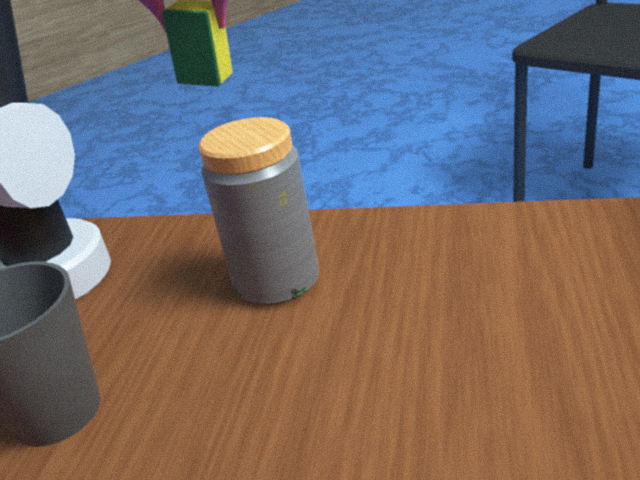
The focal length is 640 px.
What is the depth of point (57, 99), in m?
3.23
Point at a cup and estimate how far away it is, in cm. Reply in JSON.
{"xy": [43, 356], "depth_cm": 35.7}
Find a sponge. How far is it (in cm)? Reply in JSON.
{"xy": [197, 43], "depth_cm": 71.8}
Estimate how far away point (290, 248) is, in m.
0.45
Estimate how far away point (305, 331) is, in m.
0.45
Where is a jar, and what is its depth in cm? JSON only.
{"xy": [260, 209], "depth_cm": 42.8}
